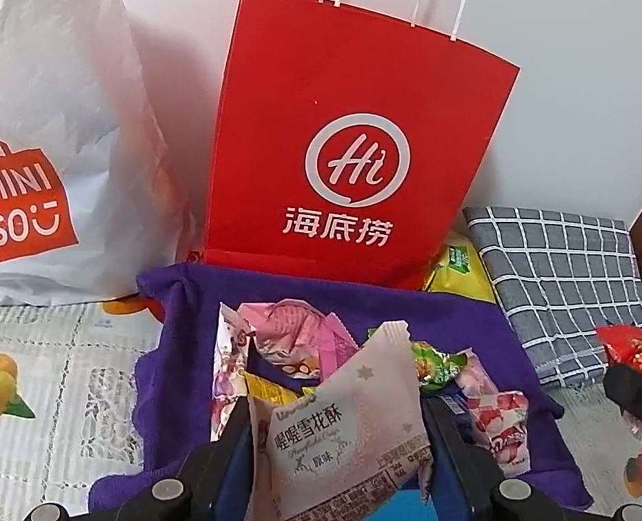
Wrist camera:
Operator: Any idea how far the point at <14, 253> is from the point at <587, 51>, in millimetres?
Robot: 638 millimetres
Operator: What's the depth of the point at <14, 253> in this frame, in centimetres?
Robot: 27.3 centimetres
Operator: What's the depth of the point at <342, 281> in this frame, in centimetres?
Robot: 39.7 centimetres
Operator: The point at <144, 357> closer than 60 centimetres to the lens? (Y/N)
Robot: Y
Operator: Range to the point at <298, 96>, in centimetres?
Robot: 29.0 centimetres
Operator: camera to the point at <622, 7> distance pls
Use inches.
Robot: 14.4 inches
